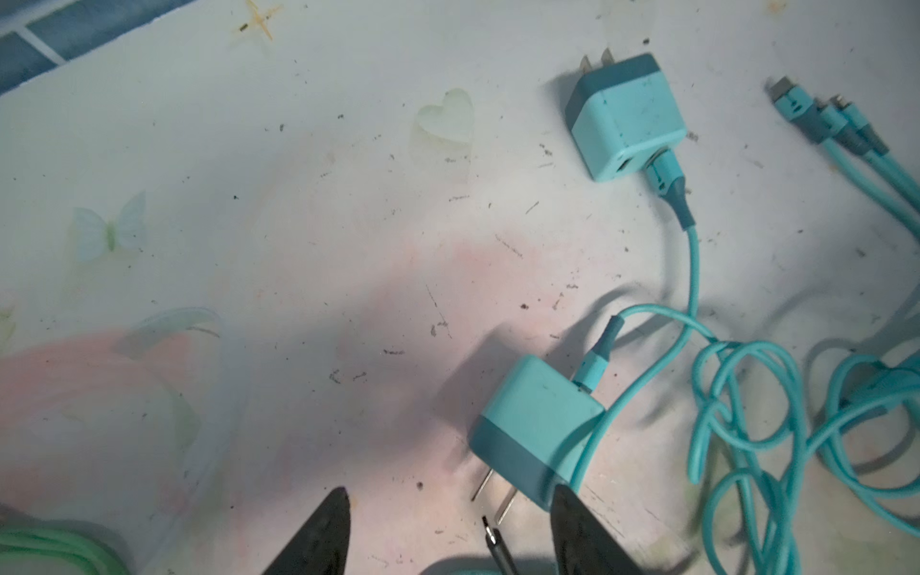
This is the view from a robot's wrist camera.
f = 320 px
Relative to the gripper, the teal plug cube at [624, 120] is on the right.
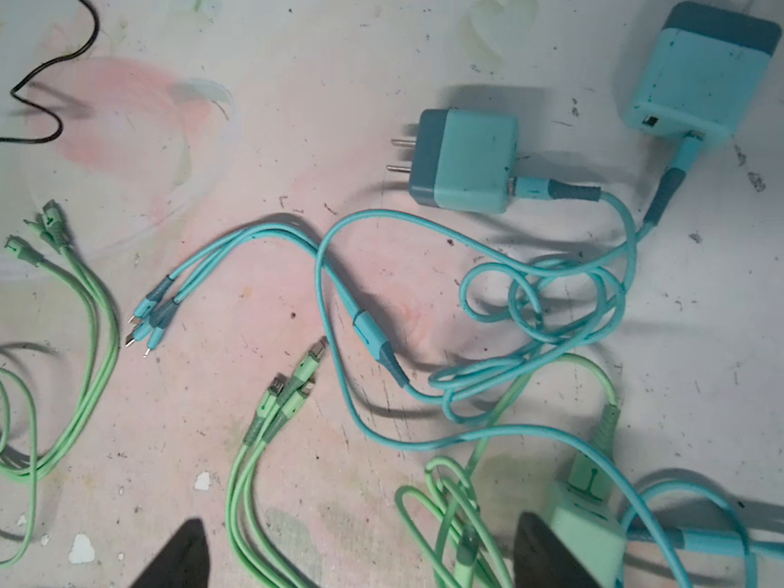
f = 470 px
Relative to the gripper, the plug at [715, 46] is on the right.
